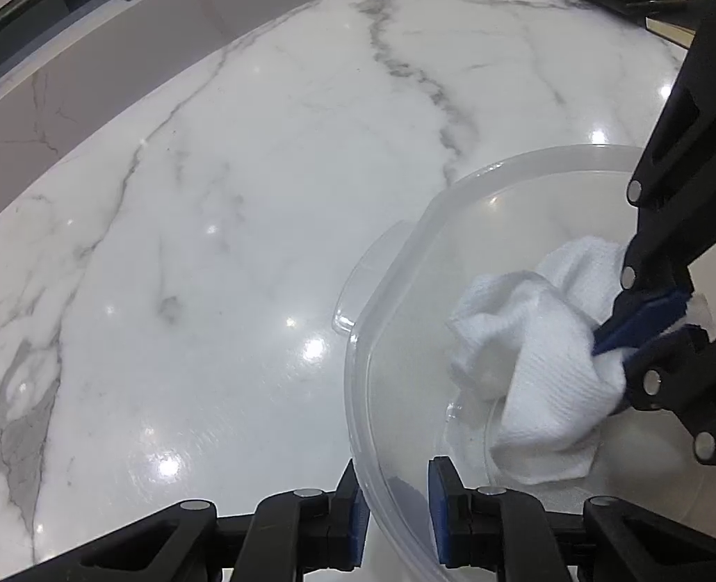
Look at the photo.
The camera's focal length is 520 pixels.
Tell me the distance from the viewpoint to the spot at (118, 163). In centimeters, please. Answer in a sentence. The spot at (118, 163) is at a depth of 37.0 cm.
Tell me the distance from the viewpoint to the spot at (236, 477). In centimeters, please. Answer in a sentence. The spot at (236, 477) is at a depth of 19.8 cm.
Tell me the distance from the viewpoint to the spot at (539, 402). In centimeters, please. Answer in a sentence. The spot at (539, 402) is at a depth of 13.9 cm.
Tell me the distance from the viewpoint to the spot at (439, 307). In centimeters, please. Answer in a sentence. The spot at (439, 307) is at a depth of 16.8 cm.
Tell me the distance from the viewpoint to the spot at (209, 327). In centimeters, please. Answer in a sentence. The spot at (209, 327) is at a depth of 24.7 cm.
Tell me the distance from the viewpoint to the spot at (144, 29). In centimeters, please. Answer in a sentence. The spot at (144, 29) is at a depth of 111.2 cm.
